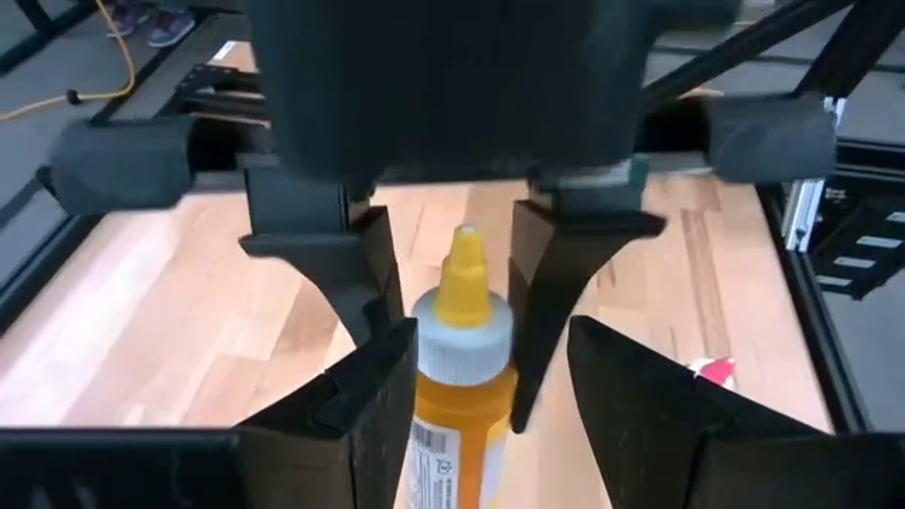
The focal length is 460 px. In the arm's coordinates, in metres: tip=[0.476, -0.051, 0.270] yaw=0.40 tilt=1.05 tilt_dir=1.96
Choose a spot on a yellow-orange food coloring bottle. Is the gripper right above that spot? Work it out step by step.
Yellow-orange food coloring bottle: pixel (456, 403)
Going straight down, the gripper lands at: (499, 339)
Gap right in the picture ≈ -0.010 m
Gap up in the picture ≈ -0.006 m
Picture right, in the arm's axes = (cos(yaw), sin(yaw)) = (cos(0.40), sin(0.40)) = (0.921, 0.389)
Picture up, in the arm's axes = (-sin(yaw), cos(yaw)) = (-0.389, 0.921)
Move = gap right × picture right + gap up × picture up = -0.010 × (0.921, 0.389) + (-0.006) × (-0.389, 0.921) = (-0.007, -0.009) m
Target = tip + move = (0.476, -0.051) + (-0.007, -0.009) = (0.469, -0.060) m
Length of the move = √((-0.007)² + (-0.009)²) = 0.011 m
Lined up (within 0.02 m)? 0.011 < 0.02, so yes
